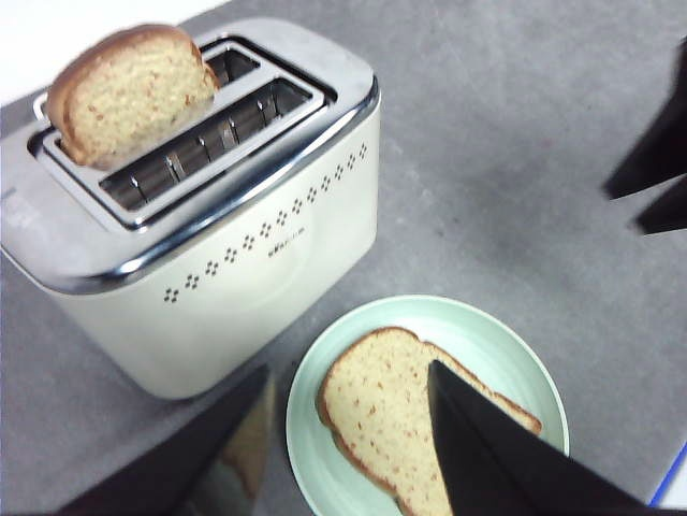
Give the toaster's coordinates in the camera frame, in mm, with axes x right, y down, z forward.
[-89, -3, 264]
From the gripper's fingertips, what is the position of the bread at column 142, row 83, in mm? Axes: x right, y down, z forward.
[-131, -138, 180]
